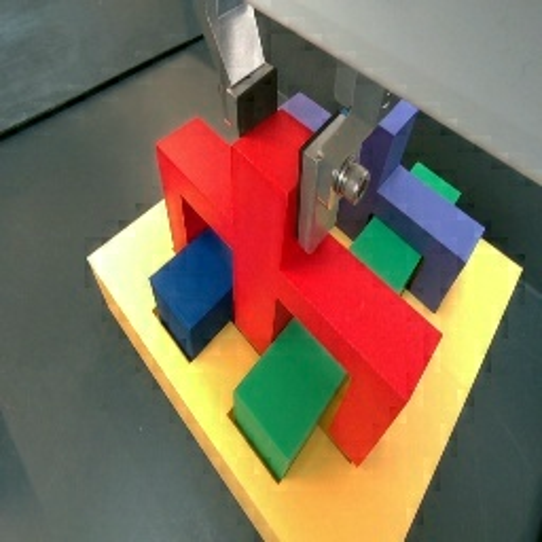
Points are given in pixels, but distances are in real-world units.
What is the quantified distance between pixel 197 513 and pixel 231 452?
60 mm

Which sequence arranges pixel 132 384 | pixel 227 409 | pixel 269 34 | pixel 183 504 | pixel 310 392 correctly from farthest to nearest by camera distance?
pixel 269 34
pixel 132 384
pixel 183 504
pixel 227 409
pixel 310 392

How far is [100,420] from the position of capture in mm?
233

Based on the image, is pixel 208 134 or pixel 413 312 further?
pixel 208 134

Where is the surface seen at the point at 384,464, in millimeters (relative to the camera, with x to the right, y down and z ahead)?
(65, 79, 179)

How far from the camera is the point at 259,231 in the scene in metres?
0.14

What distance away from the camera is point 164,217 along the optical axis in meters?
0.25

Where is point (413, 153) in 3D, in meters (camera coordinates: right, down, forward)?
(0.161, -0.095, 0.355)

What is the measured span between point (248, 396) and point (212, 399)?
3.6 centimetres

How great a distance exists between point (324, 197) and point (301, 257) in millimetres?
34

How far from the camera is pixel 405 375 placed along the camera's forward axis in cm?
12.6

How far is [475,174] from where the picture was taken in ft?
1.04

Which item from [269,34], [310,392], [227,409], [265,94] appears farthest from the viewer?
[269,34]

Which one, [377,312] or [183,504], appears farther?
[183,504]

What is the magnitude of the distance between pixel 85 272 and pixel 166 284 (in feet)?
0.46

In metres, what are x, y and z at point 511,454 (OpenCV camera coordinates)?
(0.180, 0.101, 0.239)

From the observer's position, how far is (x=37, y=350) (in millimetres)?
254

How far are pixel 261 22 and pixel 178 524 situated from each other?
42.4 cm

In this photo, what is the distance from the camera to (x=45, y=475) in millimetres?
215

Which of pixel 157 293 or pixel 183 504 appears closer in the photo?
pixel 157 293

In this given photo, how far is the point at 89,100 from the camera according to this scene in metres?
0.41

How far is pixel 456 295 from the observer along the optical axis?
0.774 feet

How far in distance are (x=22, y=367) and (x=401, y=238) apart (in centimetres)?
28.5
